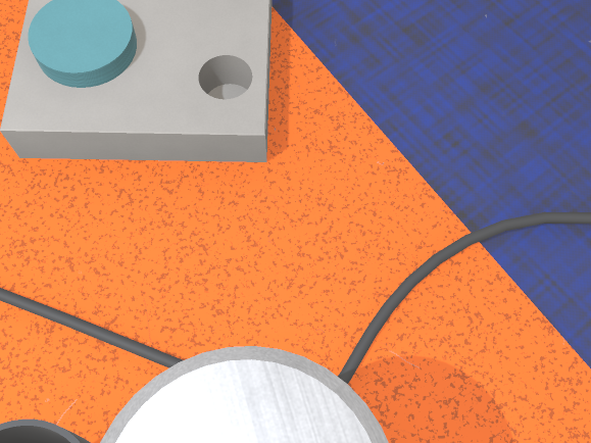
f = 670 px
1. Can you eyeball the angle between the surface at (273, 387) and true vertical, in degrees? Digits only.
90
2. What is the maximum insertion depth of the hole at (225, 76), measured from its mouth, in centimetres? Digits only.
2.1
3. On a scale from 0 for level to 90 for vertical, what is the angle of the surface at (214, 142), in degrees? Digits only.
90
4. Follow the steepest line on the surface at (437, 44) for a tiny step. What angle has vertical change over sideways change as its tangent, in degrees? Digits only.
0
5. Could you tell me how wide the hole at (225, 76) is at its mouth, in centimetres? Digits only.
2.4
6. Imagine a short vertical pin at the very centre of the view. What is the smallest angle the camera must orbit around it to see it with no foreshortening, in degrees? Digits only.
66
